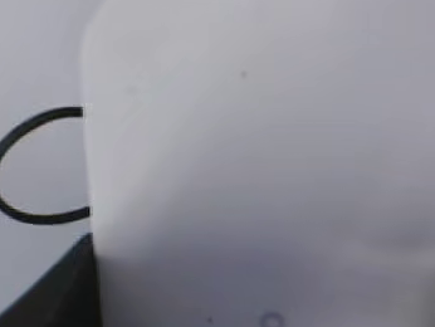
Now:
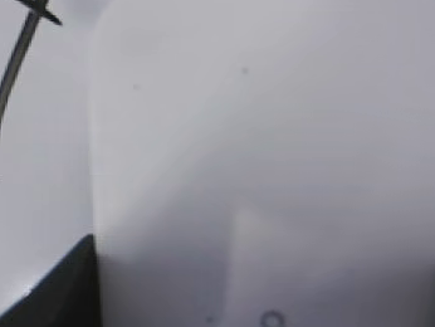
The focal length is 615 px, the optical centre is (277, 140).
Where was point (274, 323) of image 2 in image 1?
moved
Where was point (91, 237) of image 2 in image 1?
on the gripper
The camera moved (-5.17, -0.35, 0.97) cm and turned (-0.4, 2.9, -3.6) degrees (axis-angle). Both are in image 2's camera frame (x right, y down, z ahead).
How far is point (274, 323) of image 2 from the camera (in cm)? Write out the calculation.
Same point in image 1: it moved, so can't triangulate
Estimated depth ≈ 10.8 cm
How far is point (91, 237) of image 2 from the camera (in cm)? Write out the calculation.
Same point in image 1: it moves with the camera, so can't triangulate
Estimated depth ≈ 11.3 cm
